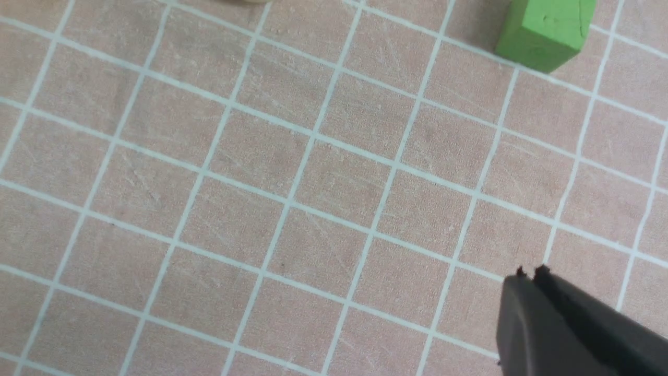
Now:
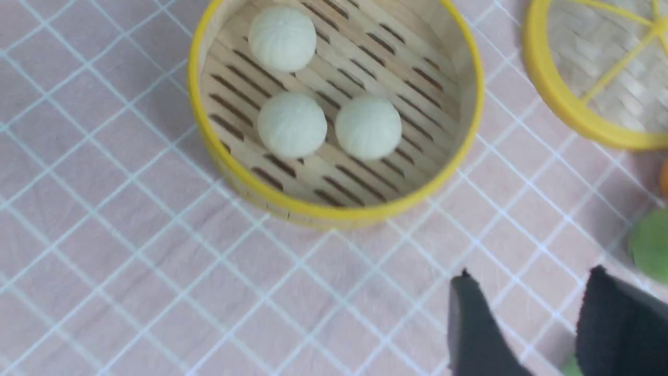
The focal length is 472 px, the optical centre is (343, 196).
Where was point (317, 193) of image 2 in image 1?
out of view
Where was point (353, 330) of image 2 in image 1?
[176, 98]
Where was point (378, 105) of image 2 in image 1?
out of view
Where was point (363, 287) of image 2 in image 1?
[166, 36]
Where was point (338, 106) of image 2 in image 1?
out of view
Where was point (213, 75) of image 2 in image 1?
out of view
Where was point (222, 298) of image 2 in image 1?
out of view
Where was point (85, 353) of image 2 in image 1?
out of view
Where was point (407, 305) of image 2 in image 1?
[240, 37]
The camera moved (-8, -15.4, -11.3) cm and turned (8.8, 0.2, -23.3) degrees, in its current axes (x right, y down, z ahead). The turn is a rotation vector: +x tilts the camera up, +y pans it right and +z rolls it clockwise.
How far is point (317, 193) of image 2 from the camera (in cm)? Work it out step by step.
In image 1: out of view, so can't triangulate
Estimated depth ~ 36.3 cm
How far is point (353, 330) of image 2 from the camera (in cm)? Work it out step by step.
In image 1: (176, 98)
Lens distortion: small
Corrected for the turn = (176, 98) rotated by (-8.8, -0.2, 23.3) degrees = (216, 114)
Parallax in y = 114 - 330 = -216 px
Pixels from centre = 114 - 196 = -82 px
Depth = (focal length * move down - pixels from centre * move ahead) / parallax = (472 * (-15.4) - (-82) * (-11.3)) / (-216) = (-7268.8 - 926.6) / (-216) = -8195.4 / (-216) = 37.9 cm
